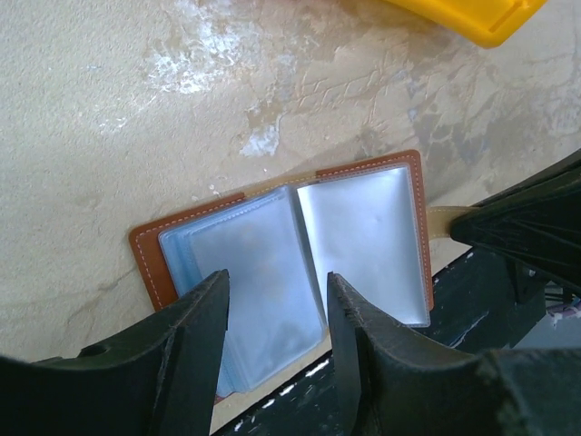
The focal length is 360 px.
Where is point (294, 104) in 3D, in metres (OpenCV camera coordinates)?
(-0.001, -0.062, 0.189)

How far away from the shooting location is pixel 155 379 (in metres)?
0.067

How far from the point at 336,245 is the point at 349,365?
0.365 feet

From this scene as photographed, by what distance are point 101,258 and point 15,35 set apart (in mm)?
89

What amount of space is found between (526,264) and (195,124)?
0.189 metres

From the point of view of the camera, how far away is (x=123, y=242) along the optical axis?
15.7cm

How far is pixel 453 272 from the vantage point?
0.281 meters

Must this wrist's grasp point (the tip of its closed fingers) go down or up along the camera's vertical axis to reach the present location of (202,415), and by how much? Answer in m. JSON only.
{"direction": "down", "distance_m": 0.032}

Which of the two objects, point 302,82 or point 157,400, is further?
point 302,82

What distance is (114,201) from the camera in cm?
15.3

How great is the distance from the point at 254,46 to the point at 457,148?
0.555 feet

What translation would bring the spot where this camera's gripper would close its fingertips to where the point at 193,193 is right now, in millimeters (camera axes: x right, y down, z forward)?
(-41, -37, 21)

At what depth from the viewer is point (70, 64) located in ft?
0.449

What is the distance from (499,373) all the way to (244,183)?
16.0cm

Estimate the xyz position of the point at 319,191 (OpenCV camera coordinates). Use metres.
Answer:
(0.012, -0.016, 0.190)

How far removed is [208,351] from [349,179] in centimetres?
11.4

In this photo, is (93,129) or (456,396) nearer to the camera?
(456,396)

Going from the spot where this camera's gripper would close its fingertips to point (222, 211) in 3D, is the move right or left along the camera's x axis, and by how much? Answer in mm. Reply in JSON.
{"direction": "left", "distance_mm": 27}

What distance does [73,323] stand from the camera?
0.498 ft

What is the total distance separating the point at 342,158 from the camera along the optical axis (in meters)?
0.210

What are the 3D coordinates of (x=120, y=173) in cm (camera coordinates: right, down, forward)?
(-7.6, -2.1, 15.2)

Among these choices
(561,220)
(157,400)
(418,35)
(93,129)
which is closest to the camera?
(157,400)

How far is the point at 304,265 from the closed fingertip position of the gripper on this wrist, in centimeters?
4.8

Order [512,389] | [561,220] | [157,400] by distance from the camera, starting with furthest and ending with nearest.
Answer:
1. [561,220]
2. [157,400]
3. [512,389]

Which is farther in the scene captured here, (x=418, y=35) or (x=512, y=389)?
(x=418, y=35)

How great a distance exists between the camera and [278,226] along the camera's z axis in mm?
182

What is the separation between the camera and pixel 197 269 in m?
0.165
